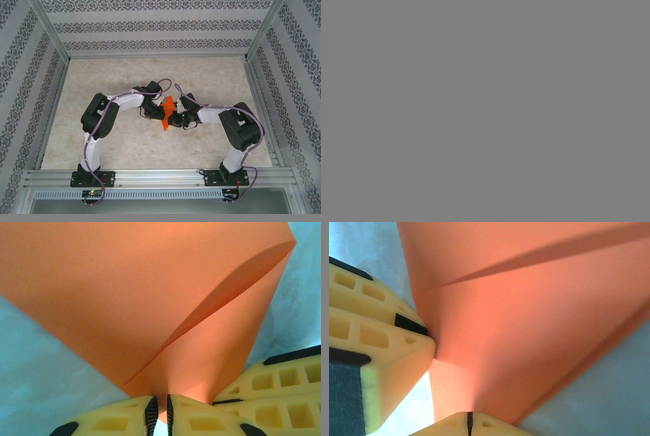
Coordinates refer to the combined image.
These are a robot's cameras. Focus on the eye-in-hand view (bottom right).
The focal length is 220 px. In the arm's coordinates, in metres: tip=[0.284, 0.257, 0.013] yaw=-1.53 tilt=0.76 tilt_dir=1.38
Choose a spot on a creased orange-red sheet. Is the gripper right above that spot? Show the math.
Creased orange-red sheet: pixel (532, 316)
Going straight down, the gripper lands at: (476, 420)
Offset right in the image ~ 0.022 m
Offset up in the image ~ 0.048 m
Image right, in the arm's axes = (cos(yaw), sin(yaw)) = (cos(-1.53), sin(-1.53)) = (0.041, -0.999)
Image up, in the arm's axes = (-sin(yaw), cos(yaw)) = (0.999, 0.041)
Move = offset right * image right + offset up * image up = 0.022 * (0.041, -0.999) + 0.048 * (0.999, 0.041) = (0.049, -0.020) m
Target = tip + move = (0.284, 0.257) + (0.049, -0.020) = (0.333, 0.237) m
Distance to move = sqrt(0.049**2 + (-0.020)**2) = 0.053 m
Lined up (within 0.02 m)? 0.053 >= 0.02, so no
